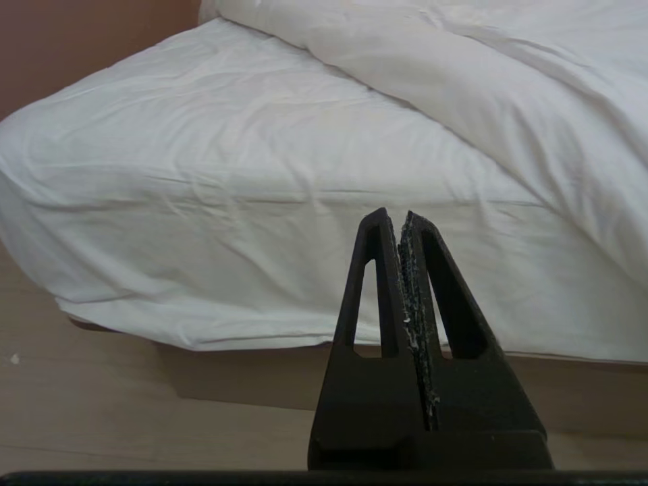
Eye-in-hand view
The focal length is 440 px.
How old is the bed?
I can't tell from the photo.
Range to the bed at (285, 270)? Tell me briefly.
It's about 565 mm away.
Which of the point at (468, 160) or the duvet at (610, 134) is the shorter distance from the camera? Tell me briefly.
That's the duvet at (610, 134).
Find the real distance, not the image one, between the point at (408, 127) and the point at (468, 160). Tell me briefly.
91 mm or so.
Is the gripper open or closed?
Closed, or nearly so.
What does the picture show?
A black gripper points toward a bed with white bedding, with a light-coloured floor below and a brownish wall at the upper left.
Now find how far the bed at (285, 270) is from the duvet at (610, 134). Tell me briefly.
Somewhere around 392 mm.
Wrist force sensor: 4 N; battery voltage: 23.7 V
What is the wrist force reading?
4 N
